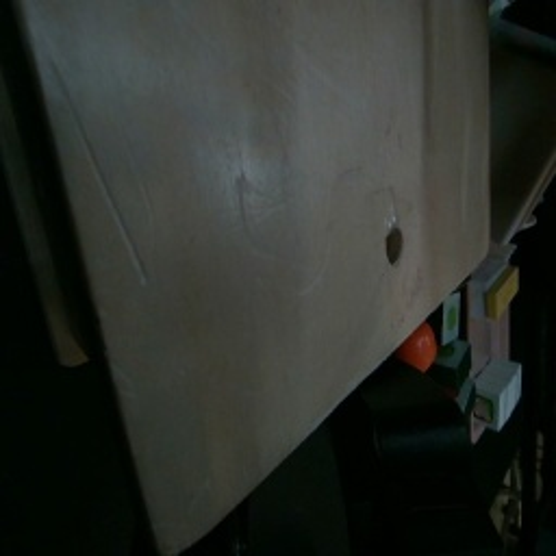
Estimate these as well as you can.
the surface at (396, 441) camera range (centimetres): 7.1
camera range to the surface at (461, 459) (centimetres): 7.2
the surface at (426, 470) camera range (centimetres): 7.1
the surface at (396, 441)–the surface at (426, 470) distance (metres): 0.008
